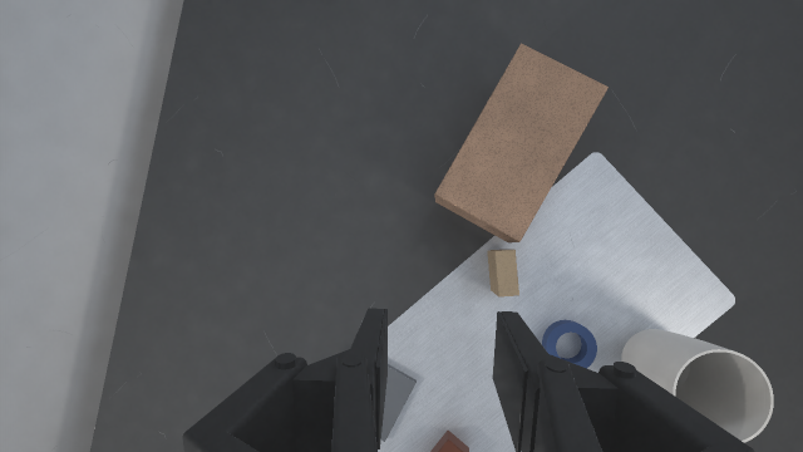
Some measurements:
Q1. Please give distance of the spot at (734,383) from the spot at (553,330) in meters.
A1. ~0.158 meters.

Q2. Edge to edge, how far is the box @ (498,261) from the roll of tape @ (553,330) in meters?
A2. ~0.059 meters.

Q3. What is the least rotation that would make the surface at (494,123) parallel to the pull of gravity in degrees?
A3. ~90 degrees.

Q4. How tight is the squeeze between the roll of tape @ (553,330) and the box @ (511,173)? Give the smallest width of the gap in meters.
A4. ~0.101 meters.

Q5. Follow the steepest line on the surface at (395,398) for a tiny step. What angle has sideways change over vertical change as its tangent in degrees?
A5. ~90 degrees.

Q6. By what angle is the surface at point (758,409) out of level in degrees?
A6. ~90 degrees.

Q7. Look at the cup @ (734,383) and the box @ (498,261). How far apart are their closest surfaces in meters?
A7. ~0.133 meters.

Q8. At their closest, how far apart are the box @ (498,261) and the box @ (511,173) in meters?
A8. ~0.008 meters.

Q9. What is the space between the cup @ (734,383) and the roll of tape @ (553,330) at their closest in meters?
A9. ~0.032 meters.

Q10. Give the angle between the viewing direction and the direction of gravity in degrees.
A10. ~6 degrees.

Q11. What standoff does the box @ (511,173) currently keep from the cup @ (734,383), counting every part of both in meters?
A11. ~0.161 meters.

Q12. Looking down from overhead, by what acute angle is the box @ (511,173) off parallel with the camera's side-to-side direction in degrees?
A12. ~60 degrees.

